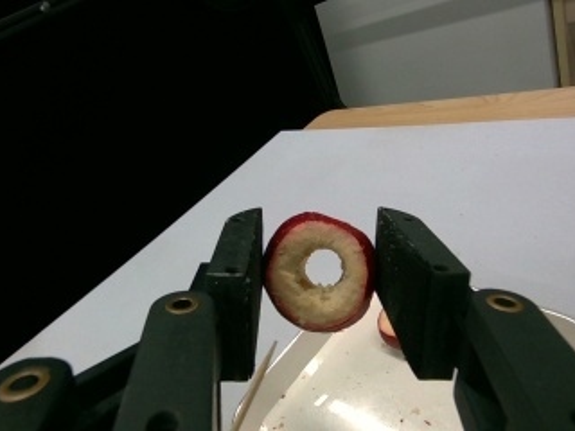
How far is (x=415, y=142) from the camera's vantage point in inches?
16.15

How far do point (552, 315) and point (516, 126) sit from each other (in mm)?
223

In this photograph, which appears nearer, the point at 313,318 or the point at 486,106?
the point at 313,318

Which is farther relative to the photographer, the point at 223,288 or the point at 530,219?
the point at 530,219

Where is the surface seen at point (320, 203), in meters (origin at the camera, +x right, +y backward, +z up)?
(0.034, -0.403, 0.012)

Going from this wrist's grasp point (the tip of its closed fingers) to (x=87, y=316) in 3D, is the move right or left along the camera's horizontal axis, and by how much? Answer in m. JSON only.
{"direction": "left", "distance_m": 0.234}

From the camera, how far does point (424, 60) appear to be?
55.78 inches

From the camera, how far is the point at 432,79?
4.720ft

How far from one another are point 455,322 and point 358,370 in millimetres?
175

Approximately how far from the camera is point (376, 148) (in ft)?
1.446

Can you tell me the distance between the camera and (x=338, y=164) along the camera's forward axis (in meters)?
0.455

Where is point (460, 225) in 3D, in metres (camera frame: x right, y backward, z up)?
(0.128, -0.288, -0.007)

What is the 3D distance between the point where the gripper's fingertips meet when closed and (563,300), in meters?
0.175

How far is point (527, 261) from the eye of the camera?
238mm

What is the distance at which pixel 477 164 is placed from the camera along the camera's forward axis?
33.6 centimetres

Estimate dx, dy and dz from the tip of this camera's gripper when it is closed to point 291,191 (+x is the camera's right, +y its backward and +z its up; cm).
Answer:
(-0.4, -34.2, 3.5)

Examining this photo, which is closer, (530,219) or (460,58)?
(530,219)

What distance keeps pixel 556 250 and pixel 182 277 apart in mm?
330

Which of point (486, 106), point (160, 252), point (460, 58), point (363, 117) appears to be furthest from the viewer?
point (460, 58)

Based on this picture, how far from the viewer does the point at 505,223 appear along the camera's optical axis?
269mm

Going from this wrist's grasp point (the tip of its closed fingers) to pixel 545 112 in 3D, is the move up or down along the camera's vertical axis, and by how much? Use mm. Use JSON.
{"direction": "up", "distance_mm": 107}

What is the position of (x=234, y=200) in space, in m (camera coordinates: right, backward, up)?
(-0.069, -0.506, 0.020)

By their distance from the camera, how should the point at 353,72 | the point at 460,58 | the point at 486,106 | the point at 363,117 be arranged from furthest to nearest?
the point at 353,72, the point at 460,58, the point at 363,117, the point at 486,106

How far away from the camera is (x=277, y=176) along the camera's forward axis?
0.501 meters

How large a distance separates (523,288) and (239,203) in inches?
13.24

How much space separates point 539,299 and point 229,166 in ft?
4.048

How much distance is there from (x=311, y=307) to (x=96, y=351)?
1.209ft
